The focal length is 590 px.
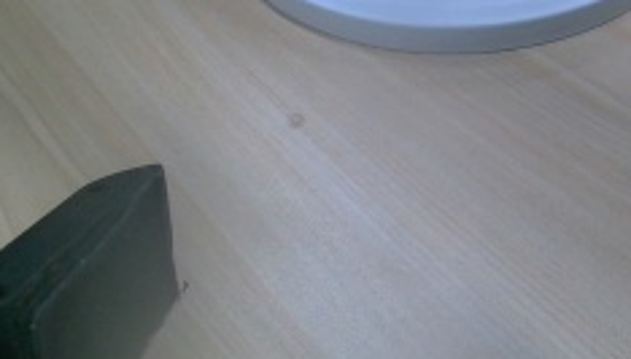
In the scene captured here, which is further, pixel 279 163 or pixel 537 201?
pixel 279 163

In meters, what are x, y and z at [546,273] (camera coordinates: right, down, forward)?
(0.062, 0.026, 0.153)

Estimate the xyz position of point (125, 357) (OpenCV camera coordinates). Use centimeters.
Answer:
(-2.5, 2.4, 8.3)

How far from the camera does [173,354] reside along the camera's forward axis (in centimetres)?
16.1

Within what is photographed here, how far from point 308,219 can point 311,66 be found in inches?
2.52

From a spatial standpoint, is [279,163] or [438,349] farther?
[279,163]

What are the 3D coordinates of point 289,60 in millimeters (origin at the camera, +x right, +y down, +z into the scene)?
(-9, -44, 216)

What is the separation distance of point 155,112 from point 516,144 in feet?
0.41

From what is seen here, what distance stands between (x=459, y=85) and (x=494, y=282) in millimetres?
73

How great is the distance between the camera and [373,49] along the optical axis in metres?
0.21

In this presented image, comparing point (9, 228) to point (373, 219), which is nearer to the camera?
point (373, 219)

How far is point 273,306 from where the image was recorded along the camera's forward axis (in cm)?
16.3

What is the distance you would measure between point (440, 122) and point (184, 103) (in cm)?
9.0

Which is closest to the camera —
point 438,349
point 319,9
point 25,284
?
point 25,284

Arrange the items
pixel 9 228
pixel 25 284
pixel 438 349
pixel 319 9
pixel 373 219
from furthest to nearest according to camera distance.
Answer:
pixel 319 9, pixel 9 228, pixel 373 219, pixel 438 349, pixel 25 284

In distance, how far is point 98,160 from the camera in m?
0.20

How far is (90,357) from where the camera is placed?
2.90 inches

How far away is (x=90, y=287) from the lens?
73 millimetres

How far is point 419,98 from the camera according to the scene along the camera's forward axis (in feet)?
0.64

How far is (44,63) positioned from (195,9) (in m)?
0.06

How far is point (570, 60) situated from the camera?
19.3 centimetres

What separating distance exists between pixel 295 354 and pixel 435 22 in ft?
0.39

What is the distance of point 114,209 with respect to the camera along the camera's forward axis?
0.267ft
